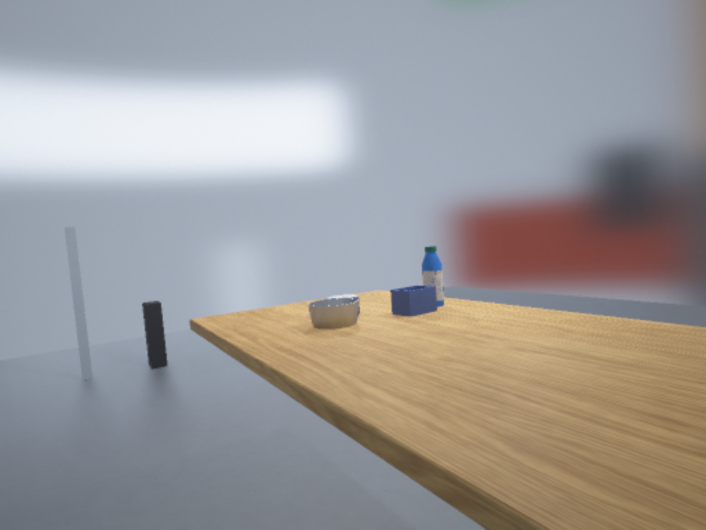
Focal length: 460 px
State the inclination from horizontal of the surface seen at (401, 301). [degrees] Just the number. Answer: 90
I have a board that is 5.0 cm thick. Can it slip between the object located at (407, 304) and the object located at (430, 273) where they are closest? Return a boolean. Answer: False
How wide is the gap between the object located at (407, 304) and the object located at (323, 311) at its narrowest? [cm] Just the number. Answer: 9.6
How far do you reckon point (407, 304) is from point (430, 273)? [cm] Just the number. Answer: 13.6
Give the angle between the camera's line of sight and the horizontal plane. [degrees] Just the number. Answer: 4
